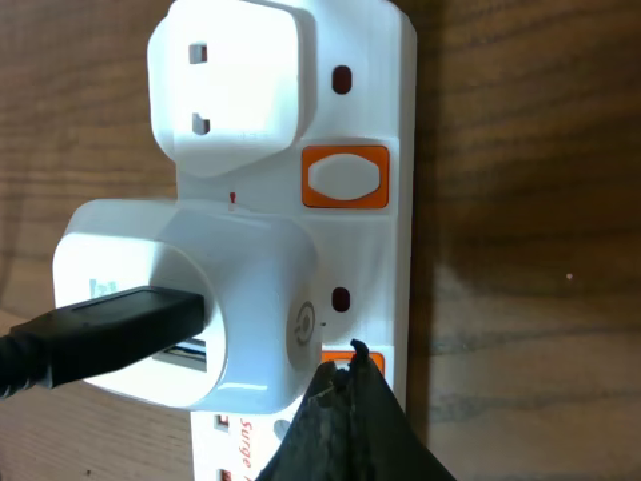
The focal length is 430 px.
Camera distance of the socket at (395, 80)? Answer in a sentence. It's 10 centimeters away.
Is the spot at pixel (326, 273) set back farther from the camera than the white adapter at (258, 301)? Yes
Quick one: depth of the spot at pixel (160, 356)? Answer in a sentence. I'd estimate 10 centimeters.
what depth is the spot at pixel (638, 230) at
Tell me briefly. Somewhere near 10 centimeters.
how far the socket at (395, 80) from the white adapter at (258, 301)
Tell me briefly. 6 centimeters
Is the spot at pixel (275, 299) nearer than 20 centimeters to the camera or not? Yes
